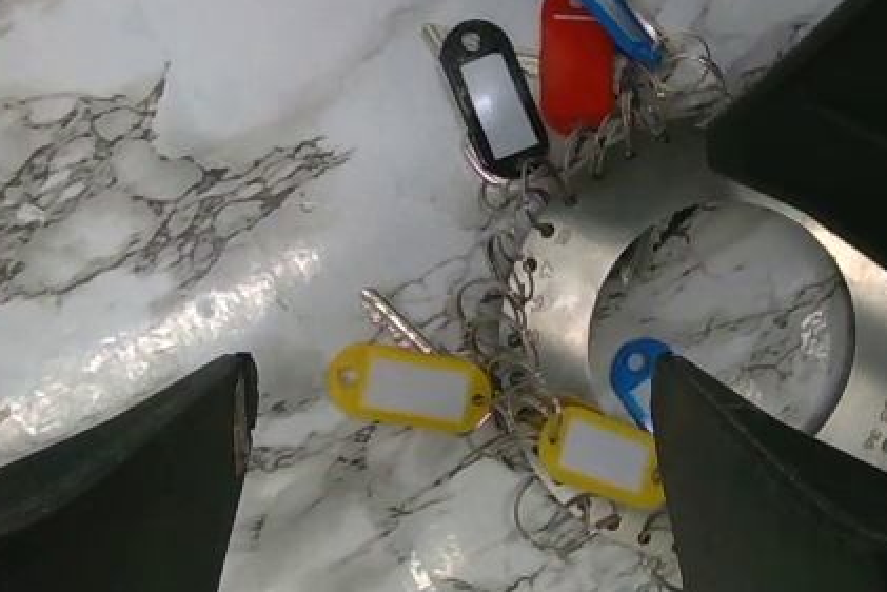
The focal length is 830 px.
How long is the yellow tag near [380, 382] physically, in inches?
1.9 in.

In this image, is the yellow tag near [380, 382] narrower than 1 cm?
no

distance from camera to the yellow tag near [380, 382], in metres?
Looks like 0.246 m.

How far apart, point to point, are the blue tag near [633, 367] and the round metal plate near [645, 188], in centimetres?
About 5.6 cm.

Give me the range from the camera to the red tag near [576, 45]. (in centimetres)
24.9 cm or so.

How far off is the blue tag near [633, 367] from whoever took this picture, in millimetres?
I'd estimate 257 mm.

